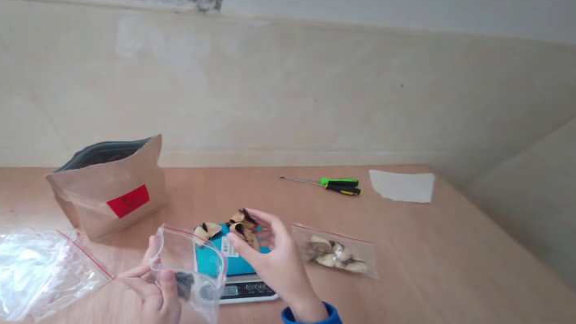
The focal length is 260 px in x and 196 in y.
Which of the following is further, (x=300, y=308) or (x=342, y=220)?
(x=342, y=220)

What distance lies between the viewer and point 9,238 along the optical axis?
31.0 centimetres

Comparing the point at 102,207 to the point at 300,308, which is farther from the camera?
the point at 102,207

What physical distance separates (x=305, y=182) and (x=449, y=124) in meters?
0.369

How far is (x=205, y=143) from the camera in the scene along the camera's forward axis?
1.865ft

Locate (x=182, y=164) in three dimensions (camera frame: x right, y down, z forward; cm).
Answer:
(-24.5, 0.3, 58.4)

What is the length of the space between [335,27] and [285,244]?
1.463 ft

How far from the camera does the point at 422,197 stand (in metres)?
0.698

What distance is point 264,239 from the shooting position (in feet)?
1.073

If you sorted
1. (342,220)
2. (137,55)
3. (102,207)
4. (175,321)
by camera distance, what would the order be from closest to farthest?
1. (175,321)
2. (102,207)
3. (137,55)
4. (342,220)

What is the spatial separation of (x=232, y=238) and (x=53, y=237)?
1.126ft

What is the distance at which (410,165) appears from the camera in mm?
847

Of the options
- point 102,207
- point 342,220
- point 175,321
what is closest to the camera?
point 175,321

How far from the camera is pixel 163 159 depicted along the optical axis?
55.2 centimetres

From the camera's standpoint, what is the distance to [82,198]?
28.9 centimetres

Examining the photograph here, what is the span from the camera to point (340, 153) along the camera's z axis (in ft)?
2.412

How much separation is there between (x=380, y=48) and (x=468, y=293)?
0.571 meters

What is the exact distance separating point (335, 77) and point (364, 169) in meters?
0.349

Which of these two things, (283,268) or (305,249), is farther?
(305,249)

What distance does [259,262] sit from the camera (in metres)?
0.254

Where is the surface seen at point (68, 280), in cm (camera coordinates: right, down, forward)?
(-32.7, 23.1, 29.1)

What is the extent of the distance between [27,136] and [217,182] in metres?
0.399

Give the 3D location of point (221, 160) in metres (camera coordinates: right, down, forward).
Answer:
(-0.161, -0.006, 0.629)
